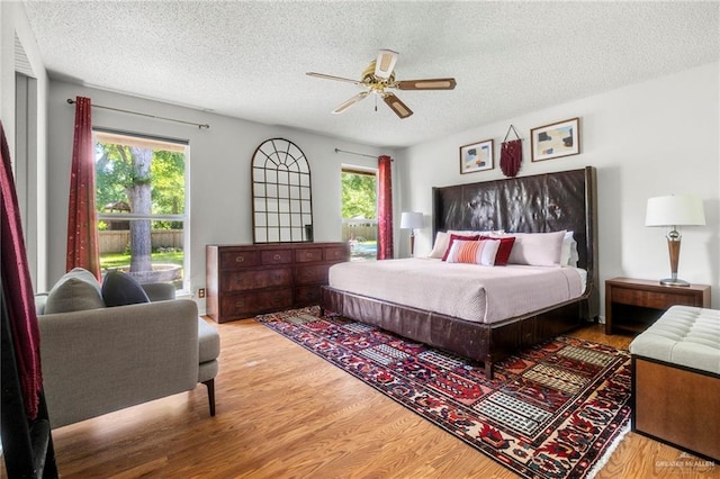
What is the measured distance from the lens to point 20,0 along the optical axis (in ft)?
6.61

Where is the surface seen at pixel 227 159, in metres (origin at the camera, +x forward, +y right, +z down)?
(4.19, -1.69, -1.03)

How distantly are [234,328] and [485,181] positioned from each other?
3.67 meters

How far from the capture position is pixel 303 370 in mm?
2424

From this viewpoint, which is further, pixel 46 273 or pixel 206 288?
pixel 206 288

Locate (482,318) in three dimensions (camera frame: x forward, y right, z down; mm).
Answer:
(2285, 850, 552)

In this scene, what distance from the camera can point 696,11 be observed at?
218 cm

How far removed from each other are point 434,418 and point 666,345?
1.17 m

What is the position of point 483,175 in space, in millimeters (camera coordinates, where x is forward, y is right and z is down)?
(4602, 1728, -892)

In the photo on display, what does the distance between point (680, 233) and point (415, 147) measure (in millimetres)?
3600

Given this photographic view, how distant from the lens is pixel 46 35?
7.84 ft

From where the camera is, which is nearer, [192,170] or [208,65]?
[208,65]

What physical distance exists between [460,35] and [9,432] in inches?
120

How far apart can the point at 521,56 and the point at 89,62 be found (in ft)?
11.9

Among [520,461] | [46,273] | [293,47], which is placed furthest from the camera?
[46,273]

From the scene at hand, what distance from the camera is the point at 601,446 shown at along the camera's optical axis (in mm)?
1522

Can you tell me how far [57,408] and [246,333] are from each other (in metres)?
1.95

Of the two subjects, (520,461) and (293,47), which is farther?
(293,47)

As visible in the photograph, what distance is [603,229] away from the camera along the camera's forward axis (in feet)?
11.7

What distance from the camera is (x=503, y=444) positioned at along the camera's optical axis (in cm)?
155

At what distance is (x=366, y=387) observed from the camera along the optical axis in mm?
2156

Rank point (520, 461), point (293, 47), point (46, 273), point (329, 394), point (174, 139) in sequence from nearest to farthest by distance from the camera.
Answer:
point (520, 461)
point (329, 394)
point (293, 47)
point (46, 273)
point (174, 139)

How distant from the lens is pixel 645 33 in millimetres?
2418
